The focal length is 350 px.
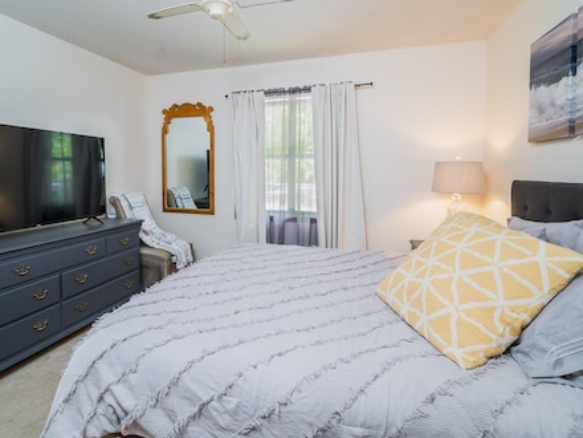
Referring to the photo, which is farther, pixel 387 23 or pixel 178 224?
pixel 178 224

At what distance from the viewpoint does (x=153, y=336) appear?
125cm

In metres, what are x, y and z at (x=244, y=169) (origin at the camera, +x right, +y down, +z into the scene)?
(-0.53, -0.55, 3.84)

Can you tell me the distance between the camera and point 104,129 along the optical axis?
11.7ft

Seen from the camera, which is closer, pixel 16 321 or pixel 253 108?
pixel 16 321

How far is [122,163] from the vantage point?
12.6 ft

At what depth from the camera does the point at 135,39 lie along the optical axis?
3.06m

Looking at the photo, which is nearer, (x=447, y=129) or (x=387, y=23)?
(x=387, y=23)

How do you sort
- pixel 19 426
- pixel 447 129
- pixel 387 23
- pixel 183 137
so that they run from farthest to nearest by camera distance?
pixel 183 137, pixel 447 129, pixel 387 23, pixel 19 426

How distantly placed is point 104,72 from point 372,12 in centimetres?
270

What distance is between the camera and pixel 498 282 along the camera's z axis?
4.09ft

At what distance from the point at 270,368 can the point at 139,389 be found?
0.46m

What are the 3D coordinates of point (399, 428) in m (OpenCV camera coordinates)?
(0.29, 0.57, 0.98)

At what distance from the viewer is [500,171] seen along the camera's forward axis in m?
2.99

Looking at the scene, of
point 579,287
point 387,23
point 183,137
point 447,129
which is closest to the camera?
point 579,287

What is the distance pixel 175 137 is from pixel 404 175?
8.70 feet

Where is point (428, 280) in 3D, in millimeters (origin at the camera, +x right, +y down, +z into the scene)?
(543, 246, 1424)

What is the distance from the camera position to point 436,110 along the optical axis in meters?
3.41

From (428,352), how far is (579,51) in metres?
1.82

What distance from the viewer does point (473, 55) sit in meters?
3.29

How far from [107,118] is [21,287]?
80.5 inches

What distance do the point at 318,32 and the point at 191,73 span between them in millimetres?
1734

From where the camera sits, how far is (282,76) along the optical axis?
3759 millimetres
